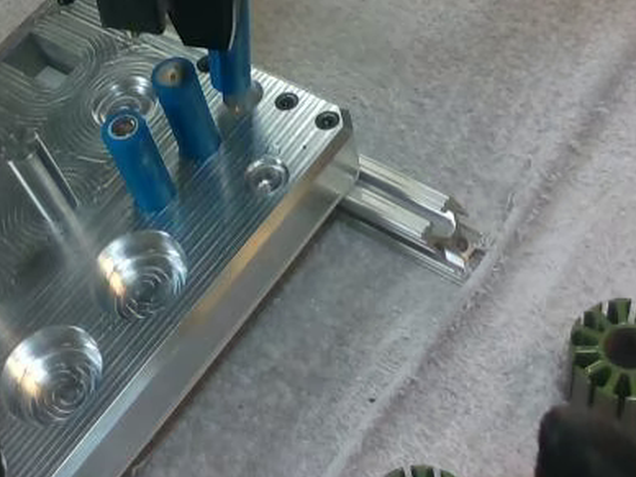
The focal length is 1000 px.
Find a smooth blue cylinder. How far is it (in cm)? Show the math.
Location: (174, 77)
Edge pixels: (167, 116), (205, 101)
Size in the image = √((205 − 167)² + (116 − 101)²) = 41 px
Actual size ≈ 1.7 cm
Distance = focal length × actual size / size in the image = 1000 × 1.7 / 41 = 41.5 cm
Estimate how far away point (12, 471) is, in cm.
36.5
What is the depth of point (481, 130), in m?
0.48
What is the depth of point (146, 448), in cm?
41.9
